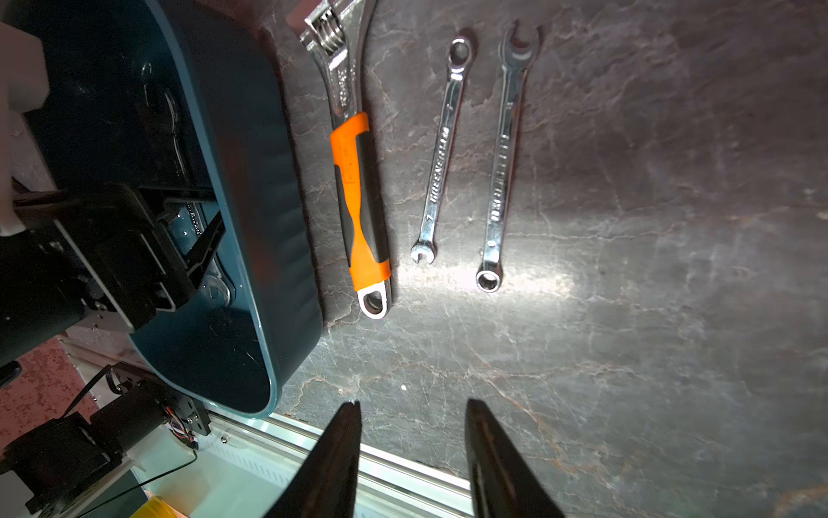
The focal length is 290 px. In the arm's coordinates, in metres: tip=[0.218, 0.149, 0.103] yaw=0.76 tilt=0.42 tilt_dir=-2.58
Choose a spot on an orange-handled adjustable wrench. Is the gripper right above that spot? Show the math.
Orange-handled adjustable wrench: pixel (358, 201)
Going straight down, the gripper lands at: (474, 287)
Offset right in the picture: about -0.068 m
Offset up in the picture: about 0.046 m
Picture right, in the arm's axes = (cos(yaw), sin(yaw)) = (cos(0.76), sin(0.76)) = (0.725, 0.689)
Picture up, in the arm's axes = (-sin(yaw), cos(yaw)) = (-0.689, 0.725)
Move = offset right * picture right + offset up * picture up = -0.068 * (0.725, 0.689) + 0.046 * (-0.689, 0.725) = (-0.081, -0.014) m
New position = tip + move = (0.218, 0.149) + (-0.081, -0.014) = (0.137, 0.135) m
Length of the move = sqrt((-0.081)^2 + (-0.014)^2) = 0.082 m
Lined up (within 0.02 m)? 0.082 >= 0.02, so no
